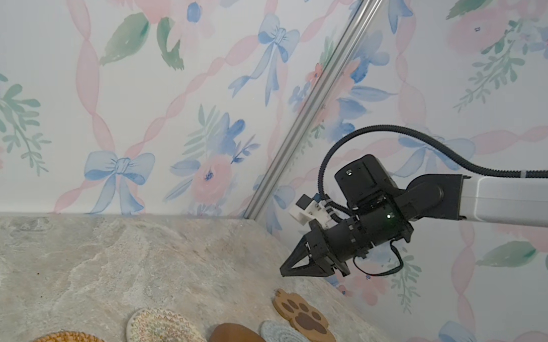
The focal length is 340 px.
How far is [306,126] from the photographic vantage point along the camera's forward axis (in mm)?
972

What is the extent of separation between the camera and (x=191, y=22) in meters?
0.548

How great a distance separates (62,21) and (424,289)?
2.747 feet

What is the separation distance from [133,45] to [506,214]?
1.767ft

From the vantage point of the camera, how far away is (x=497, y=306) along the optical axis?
0.766 meters

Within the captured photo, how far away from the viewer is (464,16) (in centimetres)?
86.2

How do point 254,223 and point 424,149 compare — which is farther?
point 254,223

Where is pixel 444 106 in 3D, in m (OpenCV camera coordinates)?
(0.347, -0.119, 0.856)

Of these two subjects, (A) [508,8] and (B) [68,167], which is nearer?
(B) [68,167]

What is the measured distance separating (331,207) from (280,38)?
1.133 ft

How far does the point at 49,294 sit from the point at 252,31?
54.9cm

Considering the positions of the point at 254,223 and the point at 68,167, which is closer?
the point at 68,167

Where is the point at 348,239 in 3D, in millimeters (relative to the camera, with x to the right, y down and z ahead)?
(112, 107, 576)

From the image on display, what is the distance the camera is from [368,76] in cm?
93.7

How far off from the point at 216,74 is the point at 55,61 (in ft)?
0.997

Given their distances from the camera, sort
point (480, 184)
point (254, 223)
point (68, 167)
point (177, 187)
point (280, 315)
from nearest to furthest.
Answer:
point (68, 167)
point (480, 184)
point (280, 315)
point (177, 187)
point (254, 223)

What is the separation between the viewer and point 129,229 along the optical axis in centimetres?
52.1

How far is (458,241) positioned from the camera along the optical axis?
810 millimetres

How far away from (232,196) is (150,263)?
0.437 metres

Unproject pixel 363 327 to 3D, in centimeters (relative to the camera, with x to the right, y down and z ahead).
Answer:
(17.6, 30.3, 72.0)

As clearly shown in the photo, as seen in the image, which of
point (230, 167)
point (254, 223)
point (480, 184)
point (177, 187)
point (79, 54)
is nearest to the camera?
point (79, 54)

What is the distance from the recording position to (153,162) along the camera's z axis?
1.982 feet

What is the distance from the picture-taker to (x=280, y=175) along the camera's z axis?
99.5cm
